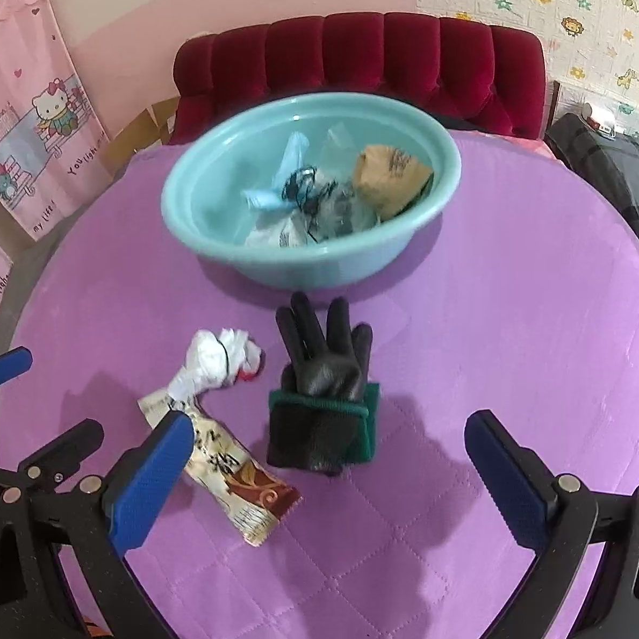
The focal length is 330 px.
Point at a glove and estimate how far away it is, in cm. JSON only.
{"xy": [317, 414], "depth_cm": 19.4}
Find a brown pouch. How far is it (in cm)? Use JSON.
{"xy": [389, 178], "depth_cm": 25.9}
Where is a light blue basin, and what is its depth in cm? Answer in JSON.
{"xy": [204, 210], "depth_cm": 30.1}
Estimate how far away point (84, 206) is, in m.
0.428
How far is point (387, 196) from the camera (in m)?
0.260
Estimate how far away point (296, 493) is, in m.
0.202
